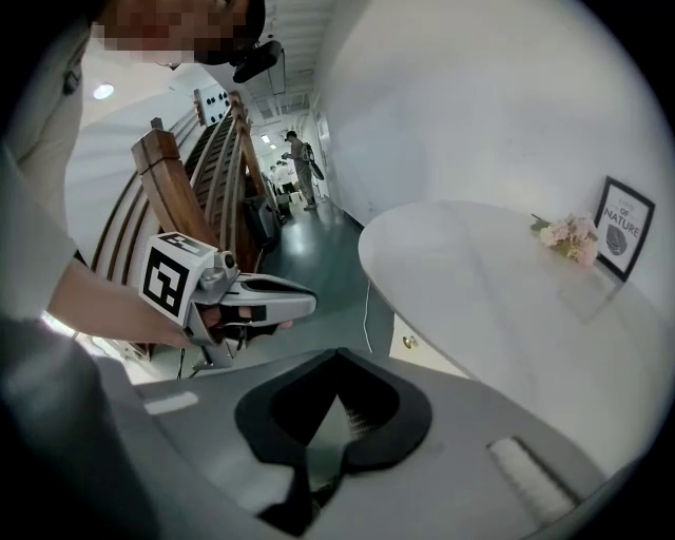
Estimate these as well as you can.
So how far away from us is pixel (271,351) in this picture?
about 1.008 m
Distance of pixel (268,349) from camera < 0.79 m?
no
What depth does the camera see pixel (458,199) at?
about 0.596 m
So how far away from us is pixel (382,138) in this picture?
about 0.968 m
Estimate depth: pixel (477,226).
about 0.291 m
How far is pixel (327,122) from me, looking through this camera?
about 1.993 m
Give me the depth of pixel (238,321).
about 0.153 m
